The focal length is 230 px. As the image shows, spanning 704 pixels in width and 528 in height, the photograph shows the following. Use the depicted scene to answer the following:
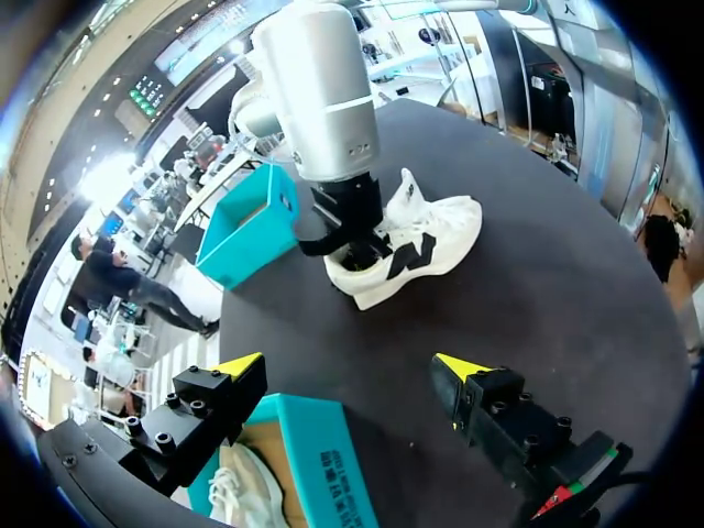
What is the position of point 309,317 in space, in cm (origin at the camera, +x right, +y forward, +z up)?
(-8.1, 45.7, -9.6)

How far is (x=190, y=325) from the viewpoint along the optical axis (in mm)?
1773

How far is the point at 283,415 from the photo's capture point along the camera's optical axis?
0.215m

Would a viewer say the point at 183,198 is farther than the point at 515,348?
Yes

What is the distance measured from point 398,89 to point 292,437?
14.360 ft

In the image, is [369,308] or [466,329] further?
[369,308]

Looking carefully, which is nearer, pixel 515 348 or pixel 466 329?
pixel 515 348

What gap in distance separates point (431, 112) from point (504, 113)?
1.460 metres

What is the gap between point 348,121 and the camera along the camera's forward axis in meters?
0.177

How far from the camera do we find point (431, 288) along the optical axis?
0.369m

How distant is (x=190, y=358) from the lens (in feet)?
6.319

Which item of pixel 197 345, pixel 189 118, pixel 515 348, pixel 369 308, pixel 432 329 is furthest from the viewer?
pixel 189 118

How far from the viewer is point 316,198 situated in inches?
11.26

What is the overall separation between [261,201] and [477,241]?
788 millimetres

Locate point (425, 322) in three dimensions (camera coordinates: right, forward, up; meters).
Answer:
(0.118, 0.345, -0.084)

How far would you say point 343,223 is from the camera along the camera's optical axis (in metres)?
0.263

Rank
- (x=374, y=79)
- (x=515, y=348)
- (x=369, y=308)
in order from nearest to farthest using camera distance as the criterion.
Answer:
1. (x=515, y=348)
2. (x=369, y=308)
3. (x=374, y=79)

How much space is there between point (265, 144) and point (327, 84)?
8.502 feet

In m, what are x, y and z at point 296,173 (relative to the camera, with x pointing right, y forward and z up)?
(-0.218, 0.877, 0.393)

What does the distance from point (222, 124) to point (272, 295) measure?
6.644 m

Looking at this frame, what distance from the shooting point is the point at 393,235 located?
32.9cm

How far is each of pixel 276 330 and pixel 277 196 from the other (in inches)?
13.59

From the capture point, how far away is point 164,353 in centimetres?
232.9
